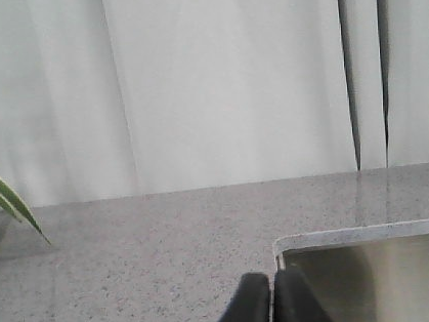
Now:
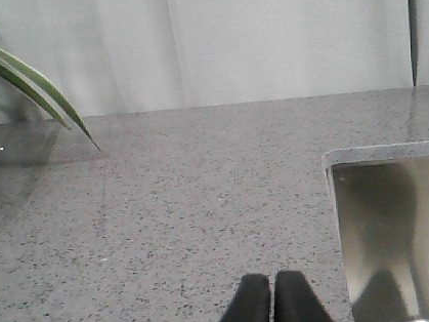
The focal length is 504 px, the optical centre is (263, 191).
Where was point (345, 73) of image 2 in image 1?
[294, 159]
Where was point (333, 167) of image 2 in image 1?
[284, 253]
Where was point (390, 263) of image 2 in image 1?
out of view
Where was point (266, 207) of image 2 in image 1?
[218, 300]
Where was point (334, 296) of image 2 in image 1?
out of view
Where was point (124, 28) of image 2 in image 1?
[78, 121]
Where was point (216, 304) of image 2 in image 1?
out of view
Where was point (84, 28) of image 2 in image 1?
[38, 121]
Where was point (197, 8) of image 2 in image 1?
[150, 102]
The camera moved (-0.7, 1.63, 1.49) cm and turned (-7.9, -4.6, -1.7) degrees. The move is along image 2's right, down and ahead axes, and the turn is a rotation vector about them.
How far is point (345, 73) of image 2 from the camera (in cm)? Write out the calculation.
In image 1: (294, 159)
Lens distortion: small
With the camera's turn undone = (294, 159) rotated by (7.9, 4.6, 1.7) degrees = (338, 89)
Shift in y = 89 − 73 = 16 px
Pixels from centre = 89 − 191 = -102 px
Depth = (focal length × move down − pixels from centre × move ahead) / shift = (504 × 1.63 − (-102) × 1.49) / 16 = (821.52 − (-151.98)) / 16 = 973.5 / 16 = 60.8 cm
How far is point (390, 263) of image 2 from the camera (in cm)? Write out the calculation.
In image 1: out of view, so can't triangulate
Depth by eye ≈ 49.9 cm
